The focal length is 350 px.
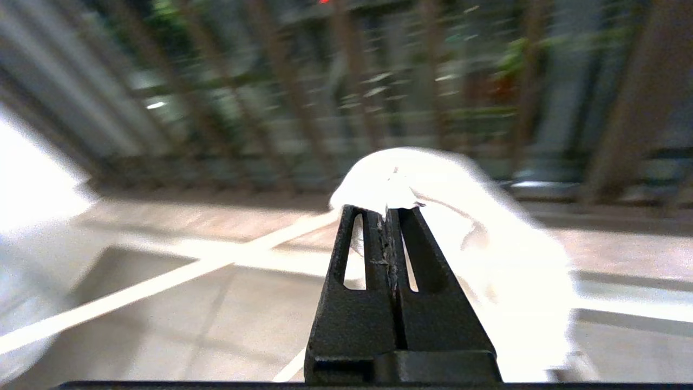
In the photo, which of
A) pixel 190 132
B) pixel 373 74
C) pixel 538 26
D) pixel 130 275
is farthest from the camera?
pixel 130 275

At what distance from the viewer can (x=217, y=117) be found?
2.713 ft

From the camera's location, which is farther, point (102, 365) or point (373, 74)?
point (102, 365)

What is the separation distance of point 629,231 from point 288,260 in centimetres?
82.6

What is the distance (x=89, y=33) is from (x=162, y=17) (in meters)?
0.221

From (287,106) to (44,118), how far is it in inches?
30.25

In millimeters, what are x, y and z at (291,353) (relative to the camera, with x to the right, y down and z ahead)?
(-157, 427, 964)

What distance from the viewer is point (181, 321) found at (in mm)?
1135

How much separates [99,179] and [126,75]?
51.9 centimetres

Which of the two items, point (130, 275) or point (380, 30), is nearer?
point (380, 30)

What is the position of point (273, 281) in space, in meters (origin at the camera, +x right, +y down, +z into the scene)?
(-0.241, 0.268, 1.130)

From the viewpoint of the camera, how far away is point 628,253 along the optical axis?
0.597 meters

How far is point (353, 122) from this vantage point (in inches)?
28.29

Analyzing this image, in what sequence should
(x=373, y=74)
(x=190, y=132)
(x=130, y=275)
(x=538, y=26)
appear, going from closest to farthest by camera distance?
(x=538, y=26) < (x=373, y=74) < (x=190, y=132) < (x=130, y=275)

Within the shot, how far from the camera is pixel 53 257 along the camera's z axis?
1.171m

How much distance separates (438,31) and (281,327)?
86.5 centimetres

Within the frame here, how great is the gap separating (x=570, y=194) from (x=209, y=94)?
2.511 ft

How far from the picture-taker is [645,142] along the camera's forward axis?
527 mm

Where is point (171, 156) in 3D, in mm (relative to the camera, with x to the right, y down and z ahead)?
(-497, -117, 982)

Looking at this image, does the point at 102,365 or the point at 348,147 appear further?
the point at 102,365

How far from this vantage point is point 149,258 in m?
1.300

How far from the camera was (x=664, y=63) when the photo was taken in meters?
0.436

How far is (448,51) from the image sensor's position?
0.542 m
